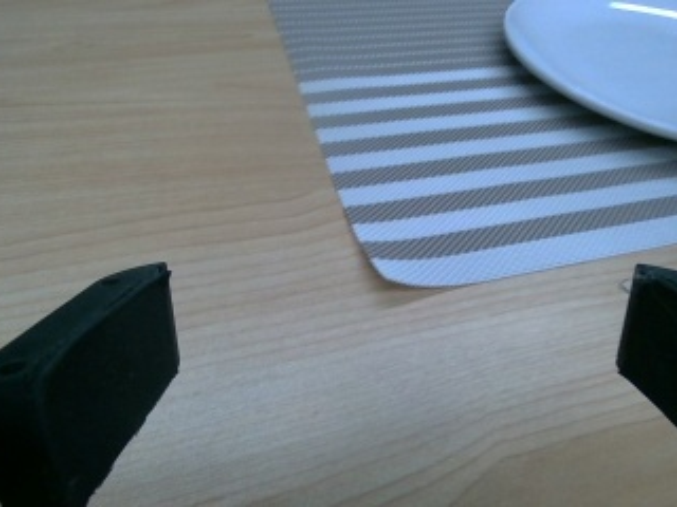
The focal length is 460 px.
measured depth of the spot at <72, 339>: 6.2 centimeters.
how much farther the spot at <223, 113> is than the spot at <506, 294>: 6.8 centimeters.
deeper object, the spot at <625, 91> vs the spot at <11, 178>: The spot at <625, 91>.
